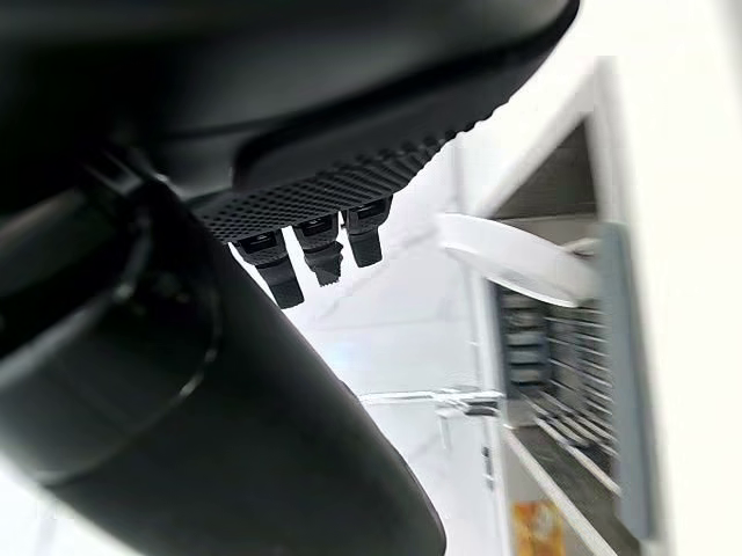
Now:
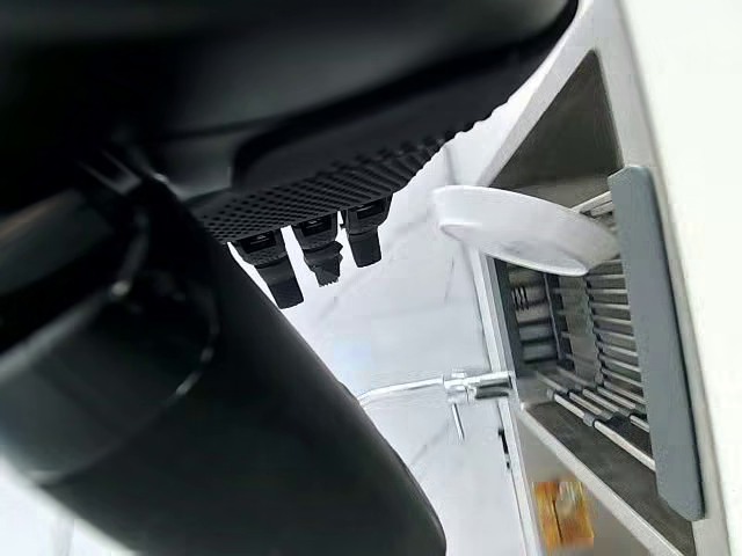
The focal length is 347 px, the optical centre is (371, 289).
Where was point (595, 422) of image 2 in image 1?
[572, 448]
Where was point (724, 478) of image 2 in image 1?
[666, 507]
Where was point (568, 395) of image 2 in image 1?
[550, 420]
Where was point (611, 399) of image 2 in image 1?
[589, 427]
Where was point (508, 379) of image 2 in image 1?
[497, 399]
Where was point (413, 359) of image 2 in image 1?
[406, 370]
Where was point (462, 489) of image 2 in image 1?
[443, 501]
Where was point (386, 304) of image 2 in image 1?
[385, 314]
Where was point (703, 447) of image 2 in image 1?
[652, 478]
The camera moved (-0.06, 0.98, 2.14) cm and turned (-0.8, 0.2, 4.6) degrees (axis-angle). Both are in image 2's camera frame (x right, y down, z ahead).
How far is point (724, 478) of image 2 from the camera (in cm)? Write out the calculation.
Match in image 1: (666, 507)
Lens distortion: small
Without the rotation = (666, 507) rotated by (0.8, -0.2, -4.6) degrees = (678, 476)
Parallax in x = 678 - 724 = -46 px
Pixels from centre = 678 - 371 = 307 px
Depth = (focal length · move right - pixels from centre · move ahead) / parallax = (347 · (-0.06) - 307 · 2.14) / (-46) = (-20.82 - 656.98) / (-46) = -677.8 / (-46) = 14.7 cm
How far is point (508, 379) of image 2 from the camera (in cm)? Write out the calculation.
Match in image 1: (497, 399)
Lens distortion: small
Without the rotation = (497, 399) rotated by (0.8, -0.2, -4.6) degrees = (503, 383)
Parallax in x = 503 - 508 = -5 px, too small to triangulate
Depth by eye ≈ 52.8 cm
